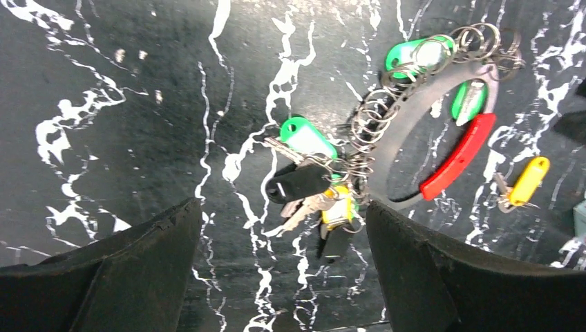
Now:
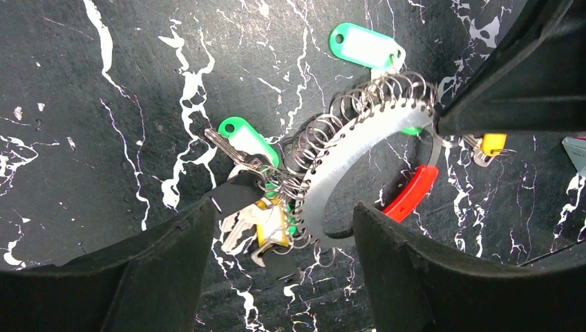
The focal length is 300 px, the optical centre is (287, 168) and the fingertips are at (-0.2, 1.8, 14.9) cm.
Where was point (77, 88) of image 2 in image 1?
[181, 46]
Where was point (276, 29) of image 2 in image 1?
[379, 41]
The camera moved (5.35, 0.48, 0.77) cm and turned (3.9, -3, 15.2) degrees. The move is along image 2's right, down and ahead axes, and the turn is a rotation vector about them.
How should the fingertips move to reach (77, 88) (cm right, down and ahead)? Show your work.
Same point in image 1: (181, 46)
Lens distortion: small
Corrected for the turn = (181, 46) rotated by (-3.9, 3, -15.2) degrees = (176, 99)
Disparity in x = 176 - 77 = 99 px
Pixels from centre = 176 - 287 = -111 px
Depth = (focal length × move right - pixels from centre × move ahead) / disparity = (300 × 5.35 - (-111) × 0.77) / 99 = (1605 - (-85.47)) / 99 = 1690.47 / 99 = 17.1 cm
Right of the camera ≈ -12.2 cm
Down from the camera ≈ -4.7 cm
Offset = (right, down, depth) - fingertips = (-12.2, -4.7, 17.1) - (-0.2, 1.8, 14.9) = (-12.0, -6.5, 2.2) cm
Between the fingers? no
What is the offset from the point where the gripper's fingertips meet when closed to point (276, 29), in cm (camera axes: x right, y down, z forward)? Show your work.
Same point in image 1: (379, 41)
Lens distortion: small
Corrected for the turn = (379, 41) rotated by (-3.9, 3, -15.2) degrees = (360, 41)
Disparity in x = 360 - 276 = 84 px
Pixels from centre = 360 - 287 = 73 px
Depth = (focal length × move right - pixels from centre × move ahead) / disparity = (300 × 5.35 - 73 × 0.77) / 84 = (1605 - 56.21) / 84 = 1548.79 / 84 = 18.4 cm
Right of the camera = (x - centre x) × depth / focal length = (276 - 287) × 18.4 / 300 = -0.7 cm
Down from the camera = (y - centre y) × depth / focal length = (29 - 168) × 18.4 / 300 = -8.5 cm
Offset = (right, down, depth) - fingertips = (-0.7, -8.5, 18.4) - (-0.2, 1.8, 14.9) = (-0.5, -10.3, 3.5) cm
Between the fingers? no
